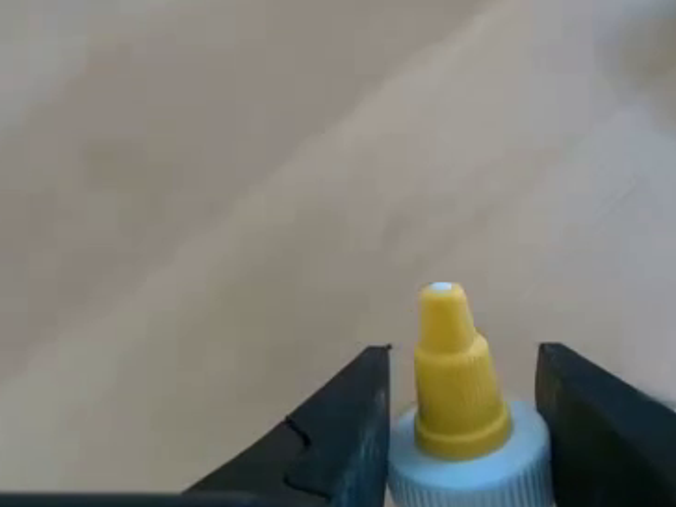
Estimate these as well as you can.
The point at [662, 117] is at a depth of 18.2 cm.
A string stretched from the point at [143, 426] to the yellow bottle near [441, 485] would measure 10.2 cm.
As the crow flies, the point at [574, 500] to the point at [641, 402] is 1.7 cm.
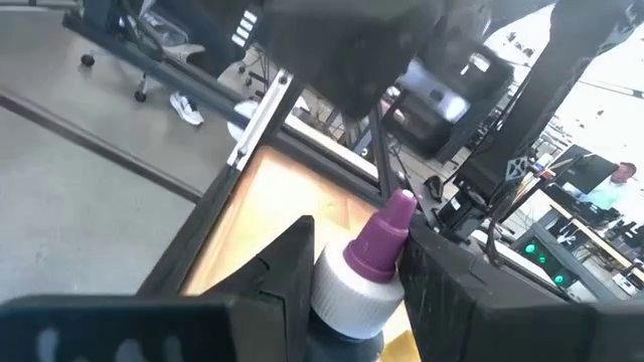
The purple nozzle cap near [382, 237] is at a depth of 9.0 cm.
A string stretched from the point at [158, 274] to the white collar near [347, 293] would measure 16.8 cm.
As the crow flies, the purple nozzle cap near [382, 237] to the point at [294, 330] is 3.4 cm.
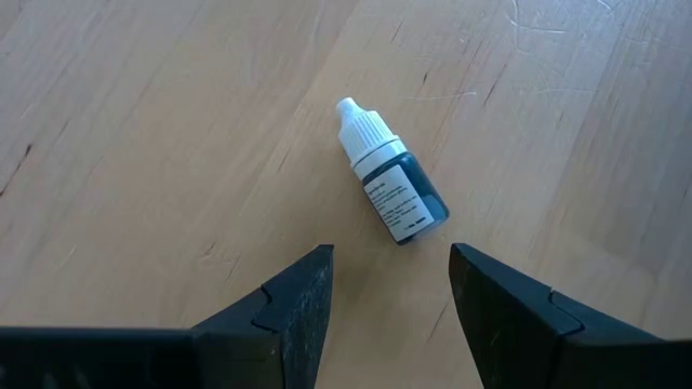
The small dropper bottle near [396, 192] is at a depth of 11.1 cm.
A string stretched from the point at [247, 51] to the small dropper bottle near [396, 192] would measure 7.6 cm.
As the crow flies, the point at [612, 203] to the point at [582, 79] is 5.3 cm.
